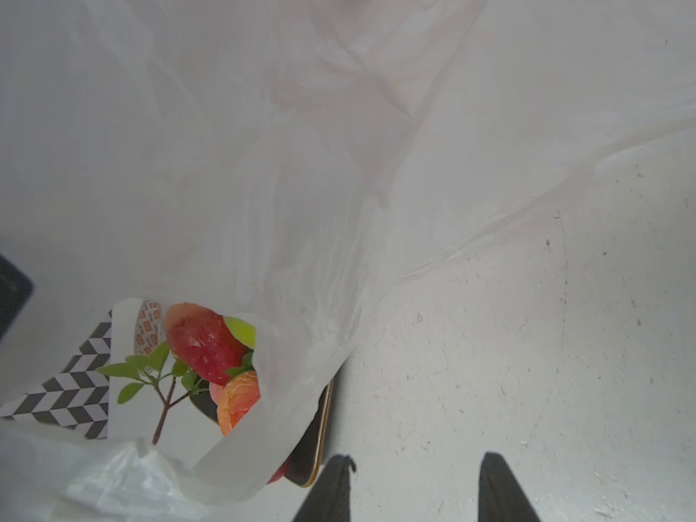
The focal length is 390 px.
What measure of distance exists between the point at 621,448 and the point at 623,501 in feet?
0.070

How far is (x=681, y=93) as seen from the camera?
0.153 meters

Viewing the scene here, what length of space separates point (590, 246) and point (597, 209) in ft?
0.056

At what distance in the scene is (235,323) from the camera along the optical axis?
296 mm

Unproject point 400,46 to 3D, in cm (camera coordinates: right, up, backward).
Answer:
(3.8, 14.0, -26.1)

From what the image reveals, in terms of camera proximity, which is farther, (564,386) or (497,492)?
(564,386)

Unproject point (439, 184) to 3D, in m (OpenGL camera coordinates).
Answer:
(0.060, 0.046, -0.240)

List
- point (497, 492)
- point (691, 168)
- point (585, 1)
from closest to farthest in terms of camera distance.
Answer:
1. point (497, 492)
2. point (691, 168)
3. point (585, 1)

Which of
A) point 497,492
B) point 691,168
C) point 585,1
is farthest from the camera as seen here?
point 585,1

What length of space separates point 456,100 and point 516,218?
0.268 ft

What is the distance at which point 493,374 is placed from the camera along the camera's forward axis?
0.211m

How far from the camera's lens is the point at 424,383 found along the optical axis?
0.797 feet

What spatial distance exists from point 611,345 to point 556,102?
11.7 cm

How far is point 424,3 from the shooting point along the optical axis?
0.821ft

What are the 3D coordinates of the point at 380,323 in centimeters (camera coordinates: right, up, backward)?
(2.5, -4.0, -27.0)

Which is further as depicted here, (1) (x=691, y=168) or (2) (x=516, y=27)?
(2) (x=516, y=27)

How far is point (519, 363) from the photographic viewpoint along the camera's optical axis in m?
0.201

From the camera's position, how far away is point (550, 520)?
18.7 cm

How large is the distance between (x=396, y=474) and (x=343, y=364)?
0.077 meters

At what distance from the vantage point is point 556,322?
188 millimetres

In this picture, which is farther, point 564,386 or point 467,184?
point 467,184

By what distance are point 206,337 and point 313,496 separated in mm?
249

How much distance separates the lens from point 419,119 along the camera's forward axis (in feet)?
0.821
